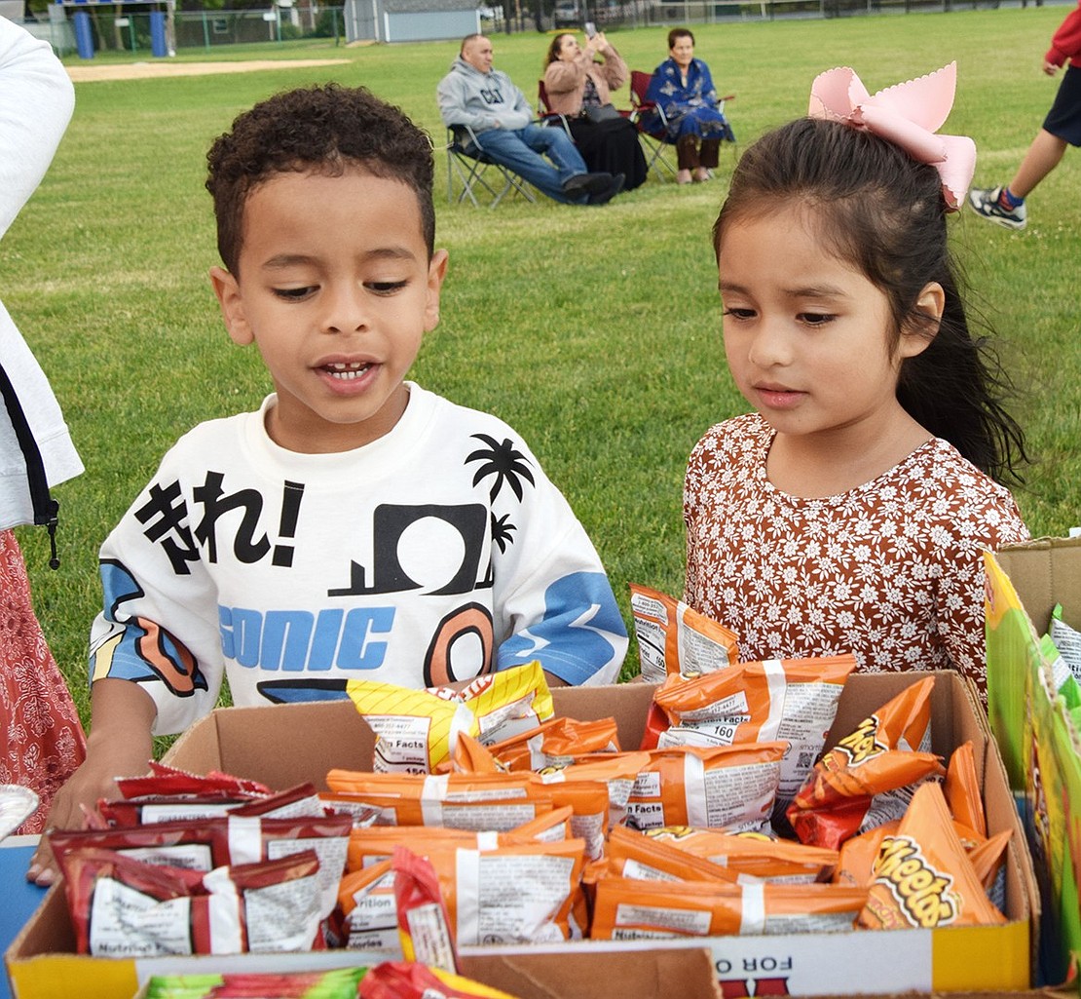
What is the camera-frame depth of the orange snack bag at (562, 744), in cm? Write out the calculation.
Opposite edges: (492, 757), (617, 728)
True span across the line of sight: about 12.8 cm
Span in pixels = sqrt((617 - 492)^2 + (757 - 728)^2) = 128 px
Focal length: about 1300 px
Depth = focal length * true span / span in pixels = 1300 * 12.8 / 128 = 130.0 cm
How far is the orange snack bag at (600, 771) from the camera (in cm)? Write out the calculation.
Opposite edges: (538, 770), (643, 770)
True span across the line of sight: about 9.7 cm
Span in pixels = 643 - 538 = 105 px
Depth = focal length * true span / span in pixels = 1300 * 9.7 / 105 = 120.1 cm
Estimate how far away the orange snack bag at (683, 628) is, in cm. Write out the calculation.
Opposite edges: (636, 637), (736, 637)
True span across the line of sight: about 11.8 cm
Span in pixels = 736 - 636 = 100 px
Depth = focal length * true span / span in pixels = 1300 * 11.8 / 100 = 153.4 cm
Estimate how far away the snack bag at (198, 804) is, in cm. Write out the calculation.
Opposite edges: (100, 812), (319, 800)
True span across the line of sight: about 17.8 cm
Span in pixels = sqrt((319 - 100)^2 + (812 - 800)^2) = 219 px
Depth = focal length * true span / span in pixels = 1300 * 17.8 / 219 = 105.7 cm
